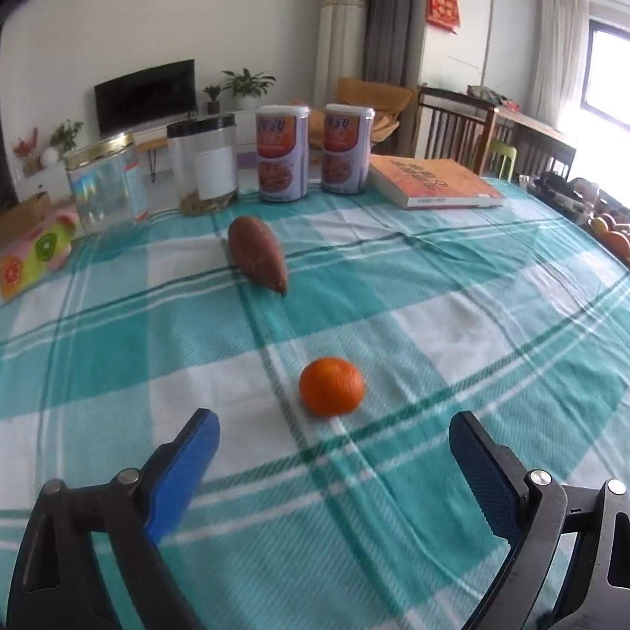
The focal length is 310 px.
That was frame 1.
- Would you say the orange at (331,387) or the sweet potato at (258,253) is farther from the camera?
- The sweet potato
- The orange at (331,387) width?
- 0.035 meters
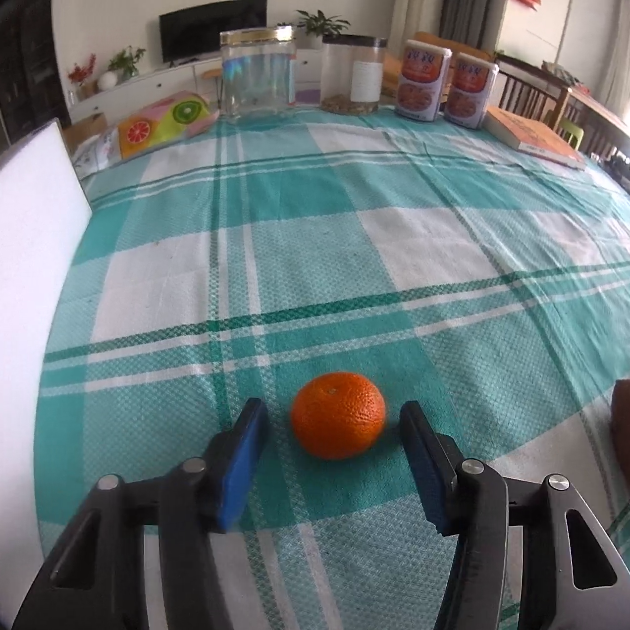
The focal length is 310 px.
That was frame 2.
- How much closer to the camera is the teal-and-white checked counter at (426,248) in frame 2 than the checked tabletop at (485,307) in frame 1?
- 0.053 meters
